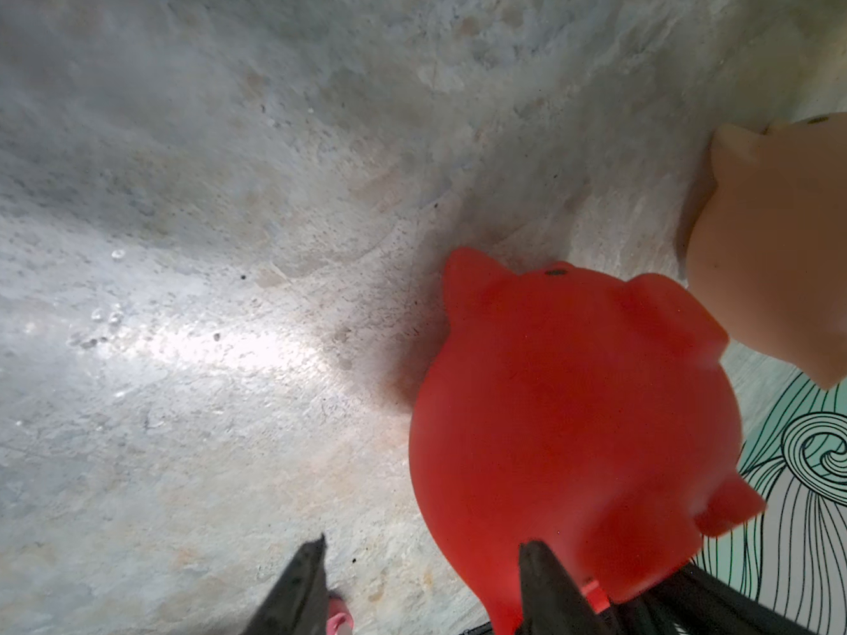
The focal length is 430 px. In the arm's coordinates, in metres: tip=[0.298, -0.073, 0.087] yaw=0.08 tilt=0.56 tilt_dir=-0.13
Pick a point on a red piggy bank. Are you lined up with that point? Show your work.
Red piggy bank: pixel (577, 429)
Spot straight below the gripper: (305, 356)
Offset right in the picture ≈ 0.053 m
Offset up in the picture ≈ 0.004 m
Picture right, in the arm's axes = (cos(yaw), sin(yaw)) = (cos(0.08), sin(0.08)) = (0.997, 0.080)
Picture up, in the arm's axes = (-sin(yaw), cos(yaw)) = (-0.080, 0.997)
Move = offset right × picture right + offset up × picture up = 0.053 × (0.997, 0.080) + 0.004 × (-0.080, 0.997) = (0.053, 0.008) m
Target = tip + move = (0.298, -0.073) + (0.053, 0.008) = (0.351, -0.065) m
Length of the move = √(0.053² + 0.008²) = 0.054 m
Lined up (within 0.02 m)? 0.054 ≥ 0.02, so no
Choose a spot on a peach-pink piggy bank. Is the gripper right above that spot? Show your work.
Peach-pink piggy bank: pixel (840, 230)
Spot straight below the gripper: (305, 356)
Offset right in the picture ≈ 0.215 m
Offset up in the picture ≈ 0.022 m
Picture right, in the arm's axes = (cos(yaw), sin(yaw)) = (cos(0.08), sin(0.08)) = (0.997, 0.080)
Picture up, in the arm's axes = (-sin(yaw), cos(yaw)) = (-0.080, 0.997)
Move = offset right × picture right + offset up × picture up = 0.215 × (0.997, 0.080) + 0.022 × (-0.080, 0.997) = (0.213, 0.039) m
Target = tip + move = (0.298, -0.073) + (0.213, 0.039) = (0.511, -0.034) m
Length of the move = √(0.213² + 0.039²) = 0.217 m
Lined up (within 0.02 m)? 0.217 ≥ 0.02, so no
